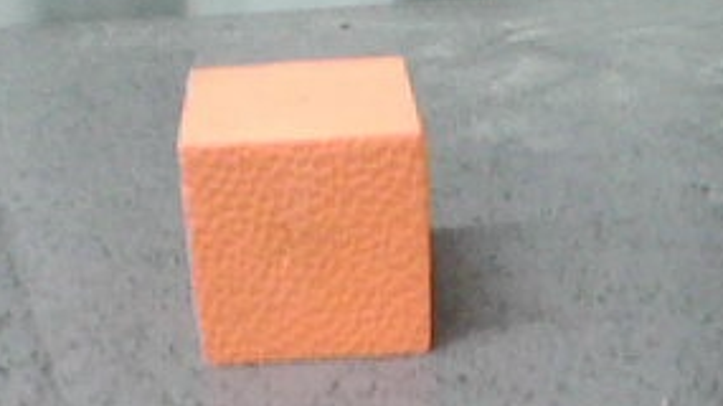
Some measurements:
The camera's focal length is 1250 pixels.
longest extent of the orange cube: 8.2 cm
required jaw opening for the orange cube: 5.8 cm
